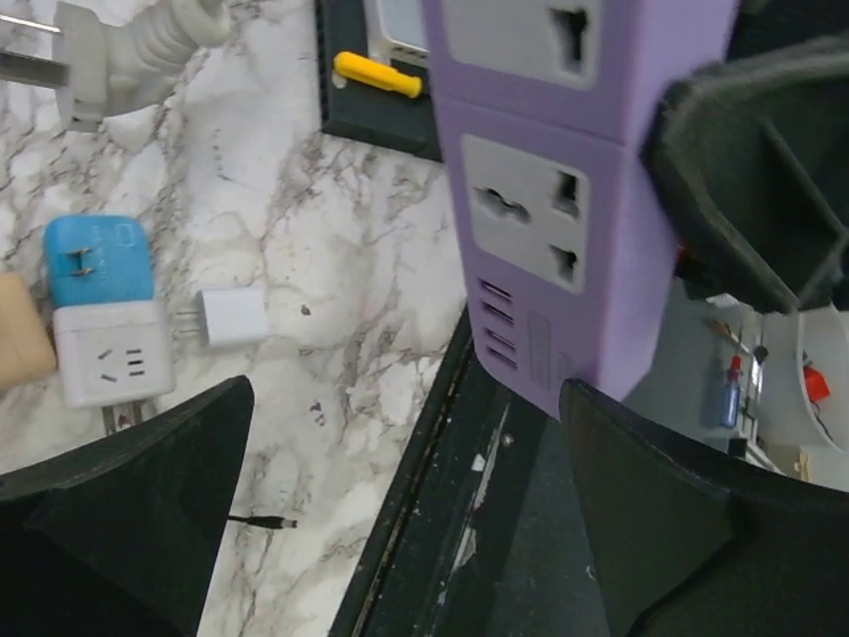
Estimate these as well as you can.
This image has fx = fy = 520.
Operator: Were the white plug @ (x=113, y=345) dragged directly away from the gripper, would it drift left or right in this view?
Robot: left
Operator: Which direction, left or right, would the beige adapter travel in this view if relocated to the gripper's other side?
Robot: right
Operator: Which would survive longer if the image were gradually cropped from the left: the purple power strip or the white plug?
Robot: the purple power strip
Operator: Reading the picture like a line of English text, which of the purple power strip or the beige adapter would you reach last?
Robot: the purple power strip
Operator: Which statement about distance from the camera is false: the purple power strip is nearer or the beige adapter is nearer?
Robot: the beige adapter is nearer
